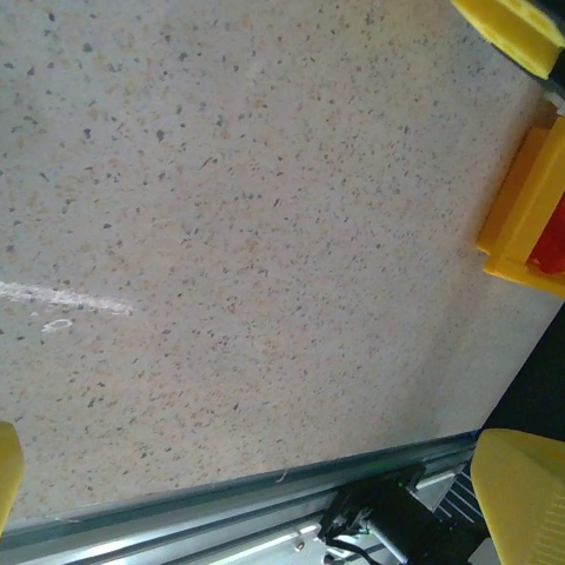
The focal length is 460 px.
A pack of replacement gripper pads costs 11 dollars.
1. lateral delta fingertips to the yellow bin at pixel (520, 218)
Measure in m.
0.203 to the right
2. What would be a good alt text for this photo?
A gripper's view of a mostly bare speckled surface with a metal rail along its edge.
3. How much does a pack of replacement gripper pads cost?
11 dollars
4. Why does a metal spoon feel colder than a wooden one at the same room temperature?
Metal conducts heat away from your hand faster than wood does.
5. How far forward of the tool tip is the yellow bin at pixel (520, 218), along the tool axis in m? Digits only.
0.258
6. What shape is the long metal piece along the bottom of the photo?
It is a long, straight bar with grooves running along it.
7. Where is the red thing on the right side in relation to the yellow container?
In the yellow container
